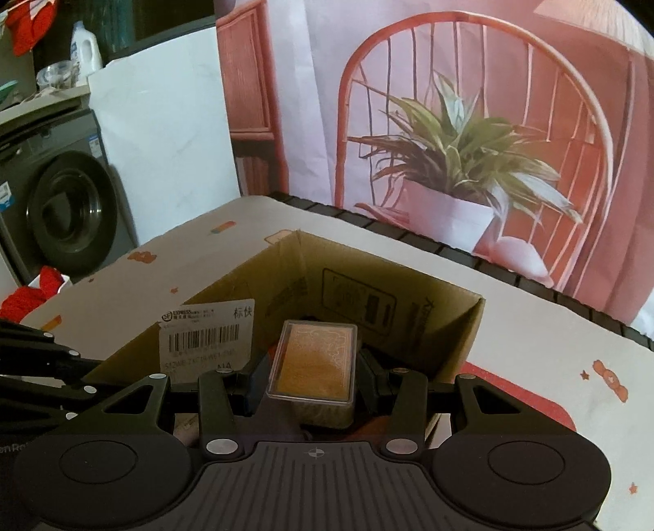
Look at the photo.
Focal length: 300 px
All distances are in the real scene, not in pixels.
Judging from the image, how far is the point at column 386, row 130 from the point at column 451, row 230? 172mm.
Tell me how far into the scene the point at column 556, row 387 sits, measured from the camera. 205mm.
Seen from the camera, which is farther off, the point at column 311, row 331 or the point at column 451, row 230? The point at column 451, row 230.
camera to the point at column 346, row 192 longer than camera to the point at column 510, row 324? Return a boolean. True
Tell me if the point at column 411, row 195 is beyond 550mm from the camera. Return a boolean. False
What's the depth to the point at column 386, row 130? 392mm.
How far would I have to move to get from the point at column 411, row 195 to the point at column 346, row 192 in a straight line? 127mm.
